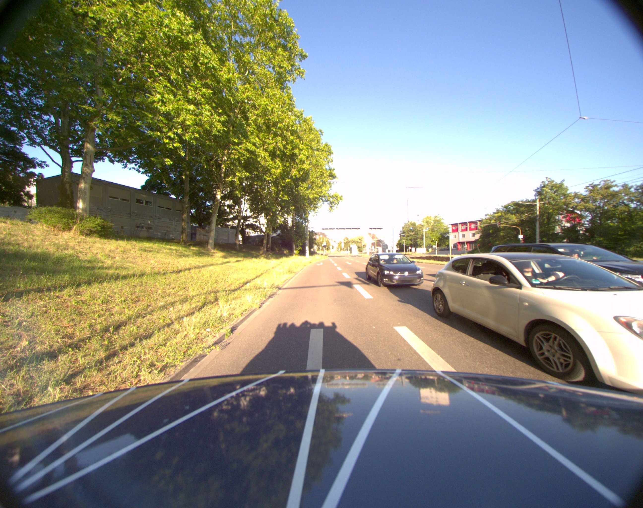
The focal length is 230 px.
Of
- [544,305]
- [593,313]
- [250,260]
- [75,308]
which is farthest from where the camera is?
[250,260]

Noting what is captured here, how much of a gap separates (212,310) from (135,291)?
2.49m

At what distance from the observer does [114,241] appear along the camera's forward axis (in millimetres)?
12303

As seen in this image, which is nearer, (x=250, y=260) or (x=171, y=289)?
(x=171, y=289)

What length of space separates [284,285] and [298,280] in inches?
86.7

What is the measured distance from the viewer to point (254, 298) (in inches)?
304

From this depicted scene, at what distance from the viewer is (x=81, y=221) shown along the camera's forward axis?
10.9 m

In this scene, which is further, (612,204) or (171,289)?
(612,204)

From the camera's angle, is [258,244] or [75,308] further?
[258,244]

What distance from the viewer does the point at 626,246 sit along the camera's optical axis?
30897 mm

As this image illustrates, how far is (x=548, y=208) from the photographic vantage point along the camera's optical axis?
4388 centimetres

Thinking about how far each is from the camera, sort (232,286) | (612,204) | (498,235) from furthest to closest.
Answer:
(498,235), (612,204), (232,286)

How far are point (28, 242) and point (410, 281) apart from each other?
13.8 meters

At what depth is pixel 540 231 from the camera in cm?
4507

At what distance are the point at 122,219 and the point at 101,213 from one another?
6.08 feet

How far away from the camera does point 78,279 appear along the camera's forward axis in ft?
20.2

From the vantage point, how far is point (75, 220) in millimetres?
10514

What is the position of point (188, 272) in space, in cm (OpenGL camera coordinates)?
(-651, -78, -1098)

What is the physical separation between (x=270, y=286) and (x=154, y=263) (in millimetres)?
5716

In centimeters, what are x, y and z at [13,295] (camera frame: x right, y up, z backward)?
(-644, -81, -470)

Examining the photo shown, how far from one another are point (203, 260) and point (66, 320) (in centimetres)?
1152

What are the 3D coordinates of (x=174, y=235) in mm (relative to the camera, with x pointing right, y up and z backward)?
(-18691, 2676, -28535)

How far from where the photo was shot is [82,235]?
10.8 meters
